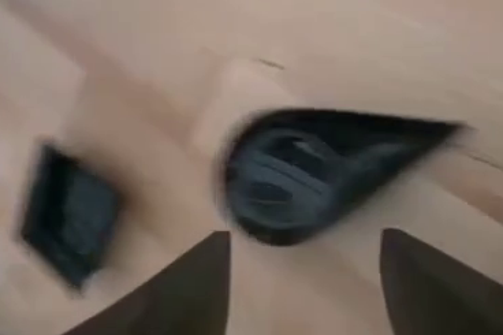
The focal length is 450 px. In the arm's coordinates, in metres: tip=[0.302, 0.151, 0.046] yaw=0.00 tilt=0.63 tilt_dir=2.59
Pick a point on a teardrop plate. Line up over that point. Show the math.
Teardrop plate: at (310, 170)
Where the gripper would land: (379, 219)
Gap right in the image ~ -0.012 m
Gap up in the image ~ 0.018 m
Image right, in the arm's axes = (cos(yaw), sin(yaw)) = (cos(0.00), sin(0.00)) = (1.000, 0.000)
Image up, in the arm's axes = (-sin(yaw), cos(yaw)) = (0.000, 1.000)
Move = gap right * image right + gap up * image up = -0.012 * (1.000, 0.000) + 0.018 * (0.000, 1.000) = (-0.012, 0.018) m
Goal = tip + move = (0.302, 0.151) + (-0.012, 0.018) = (0.290, 0.169) m
Distance to move = sqrt((-0.012)**2 + 0.018**2) = 0.022 m
Lined up before moving (within 0.02 m)? 0.022 >= 0.02, so no
